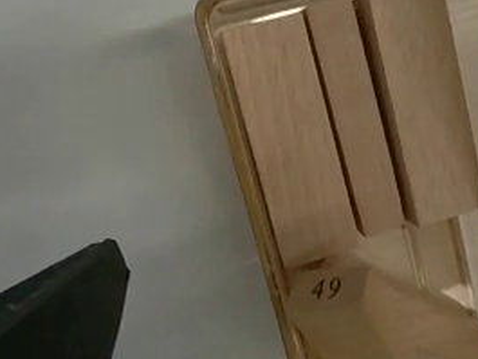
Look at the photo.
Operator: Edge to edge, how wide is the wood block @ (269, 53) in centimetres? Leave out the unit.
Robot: 2.4
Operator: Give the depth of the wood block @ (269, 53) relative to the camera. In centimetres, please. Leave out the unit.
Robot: 20.5
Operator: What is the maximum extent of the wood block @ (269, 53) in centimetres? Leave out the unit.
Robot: 7.1
